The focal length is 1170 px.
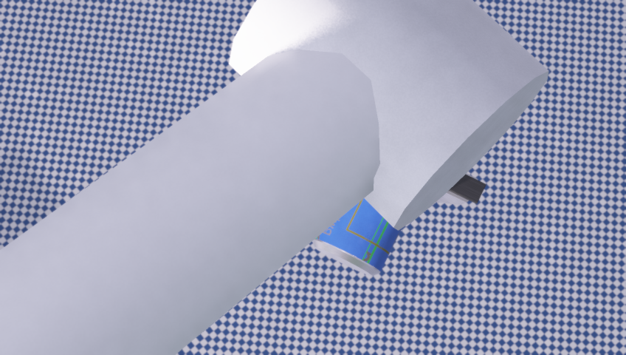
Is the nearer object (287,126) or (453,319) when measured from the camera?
(287,126)

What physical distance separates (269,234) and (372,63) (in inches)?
3.36

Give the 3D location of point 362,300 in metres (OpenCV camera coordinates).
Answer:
(0.080, 0.198, 1.886)

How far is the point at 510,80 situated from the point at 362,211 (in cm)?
31.6

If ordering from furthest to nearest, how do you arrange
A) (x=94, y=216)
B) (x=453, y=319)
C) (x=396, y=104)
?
(x=453, y=319), (x=396, y=104), (x=94, y=216)

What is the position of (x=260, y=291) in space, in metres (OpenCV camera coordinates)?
(-0.085, 0.184, 1.889)

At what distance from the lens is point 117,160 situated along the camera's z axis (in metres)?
1.946

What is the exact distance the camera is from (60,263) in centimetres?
43.6

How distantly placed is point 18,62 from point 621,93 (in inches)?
40.20

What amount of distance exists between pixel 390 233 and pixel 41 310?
0.408 meters

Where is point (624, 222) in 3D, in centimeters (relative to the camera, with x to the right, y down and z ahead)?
(51.1, 7.3, 192.2)

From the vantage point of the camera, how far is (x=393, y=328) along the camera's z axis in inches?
73.79

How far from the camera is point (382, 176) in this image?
502 millimetres

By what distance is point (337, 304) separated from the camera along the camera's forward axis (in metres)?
1.884

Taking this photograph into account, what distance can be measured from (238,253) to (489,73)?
5.11 inches

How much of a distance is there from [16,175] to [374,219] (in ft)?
4.132

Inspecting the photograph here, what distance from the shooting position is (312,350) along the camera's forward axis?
186.4cm

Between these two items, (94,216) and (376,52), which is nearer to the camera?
(94,216)

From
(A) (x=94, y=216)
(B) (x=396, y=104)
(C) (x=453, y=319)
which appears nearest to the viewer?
(A) (x=94, y=216)

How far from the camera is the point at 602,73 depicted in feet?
6.531

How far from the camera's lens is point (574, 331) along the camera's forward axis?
1874 millimetres

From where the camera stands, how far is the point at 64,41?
200.2 cm
